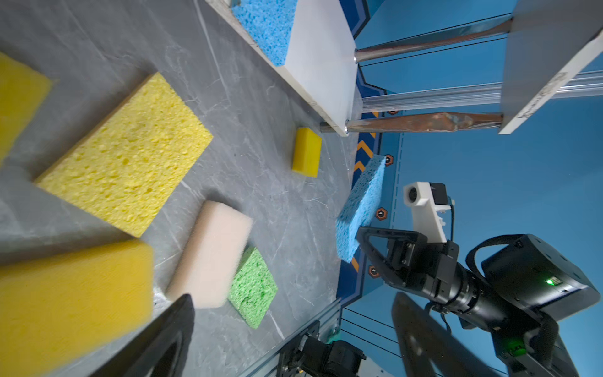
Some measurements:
<question>For a person standing opposite the camera and facing it, which side of the blue sponge at (361, 206) is the green sponge at (254, 288) on from their point of view, right or left?
(A) left (B) right</question>
<answer>(B) right</answer>
<question>Of the two ends of the x-interval covering the smooth pale sponge at (208, 264) and the blue sponge at (361, 206), which, left or right, is set by the smooth pale sponge at (208, 264)?
(A) right (B) left</question>
<answer>(B) left</answer>
<question>If you reflected this image in a mirror held along its bottom edge, would the reflection show the yellow sponge at (118, 176) to the left or right of the green sponge at (254, 288)?
(A) right (B) left</question>
<answer>(B) left</answer>
<question>Which direction, left or right, do you sweep the yellow sponge at (118, 176) to get it farther from the gripper, as the camera sees it?
(A) right (B) left</question>
<answer>(B) left</answer>
<question>A robot ignoring depth compares the image sizes of the yellow sponge at (118, 176) and the green sponge at (254, 288). Would it underestimate or overestimate the true size of the green sponge at (254, 288) relative to the yellow sponge at (118, 176)?
(A) underestimate (B) overestimate</question>
<answer>(A) underestimate</answer>
